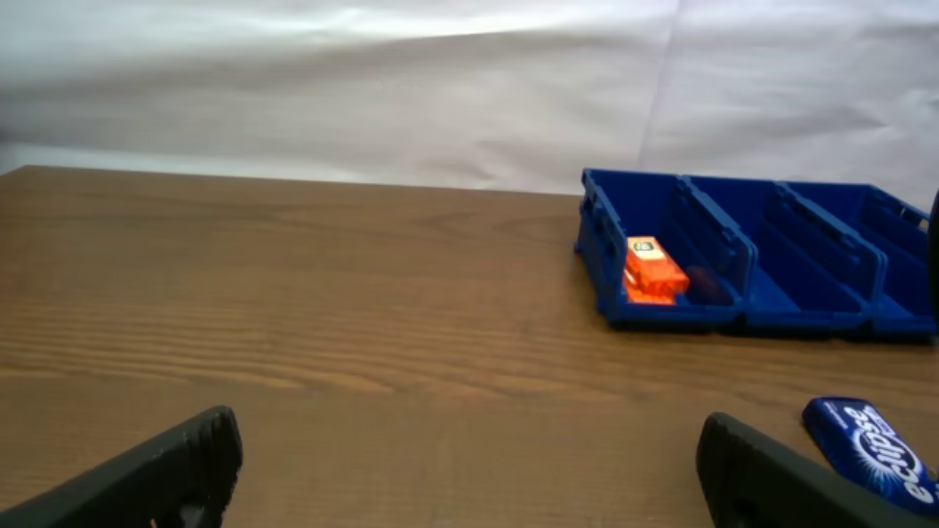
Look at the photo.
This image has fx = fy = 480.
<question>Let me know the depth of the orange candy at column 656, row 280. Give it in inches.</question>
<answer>around 15.0 in</answer>
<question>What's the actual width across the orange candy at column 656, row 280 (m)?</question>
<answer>around 0.045 m</answer>
